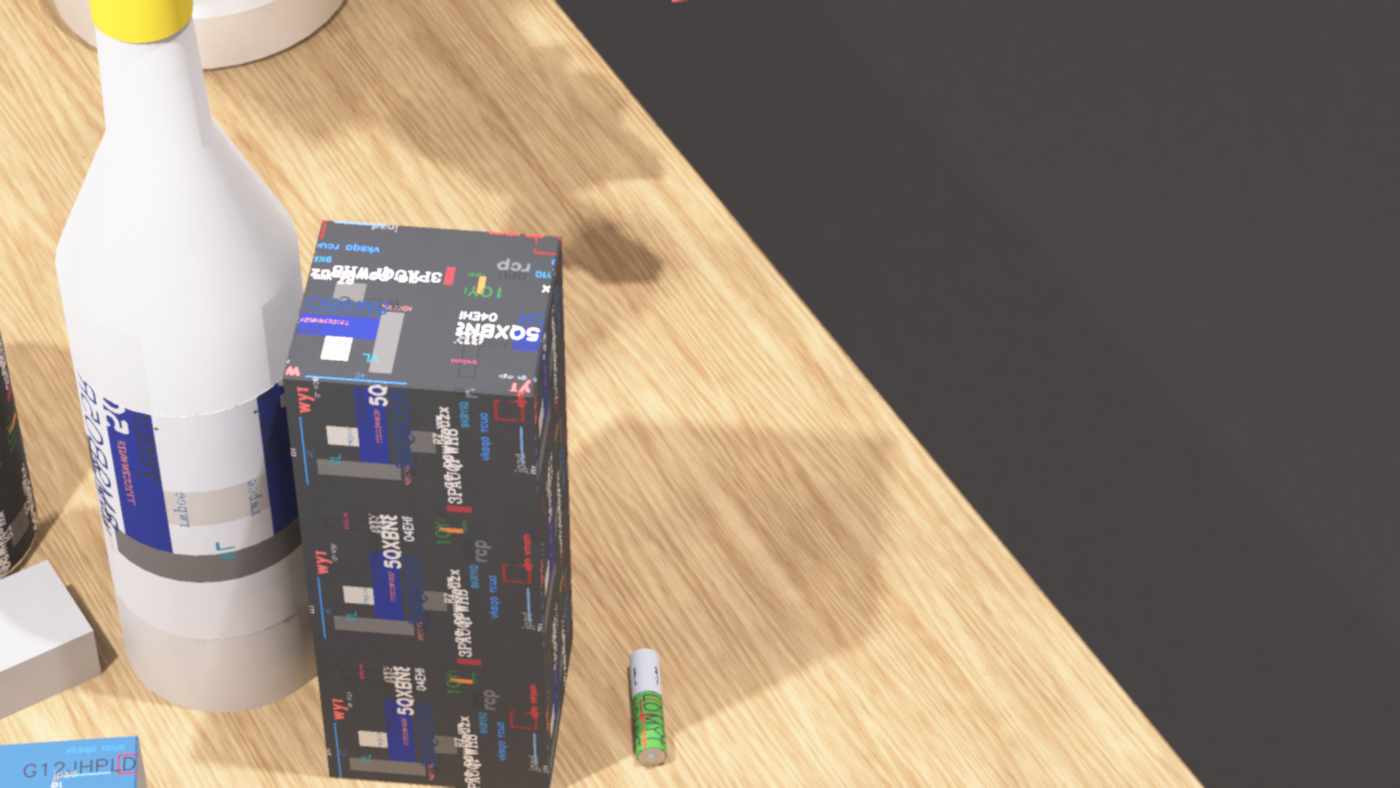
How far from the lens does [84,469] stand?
1238 mm

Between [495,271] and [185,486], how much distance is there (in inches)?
5.15

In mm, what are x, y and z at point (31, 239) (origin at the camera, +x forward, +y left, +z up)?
(1323, 265, 61)

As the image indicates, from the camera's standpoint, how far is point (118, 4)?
0.96m

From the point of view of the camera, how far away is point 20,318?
1293 millimetres

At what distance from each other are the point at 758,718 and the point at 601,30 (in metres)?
1.49

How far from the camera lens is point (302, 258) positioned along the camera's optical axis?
1317 mm

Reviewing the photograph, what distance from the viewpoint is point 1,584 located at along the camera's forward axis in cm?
116.8

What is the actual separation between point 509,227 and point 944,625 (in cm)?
26.2

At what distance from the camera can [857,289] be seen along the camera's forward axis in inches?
94.40

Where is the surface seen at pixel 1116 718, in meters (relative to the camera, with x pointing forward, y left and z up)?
(1.162, -0.145, -0.113)

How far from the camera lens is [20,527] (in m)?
1.19

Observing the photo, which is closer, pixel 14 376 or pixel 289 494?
pixel 289 494

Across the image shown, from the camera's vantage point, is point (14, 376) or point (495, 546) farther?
point (14, 376)

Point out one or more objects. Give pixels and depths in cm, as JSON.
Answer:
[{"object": "battery", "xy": [647, 707], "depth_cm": 115.0}]

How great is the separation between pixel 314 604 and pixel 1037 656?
0.876 feet

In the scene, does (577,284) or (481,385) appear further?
(577,284)

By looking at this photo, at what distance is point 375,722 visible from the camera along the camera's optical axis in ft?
3.66
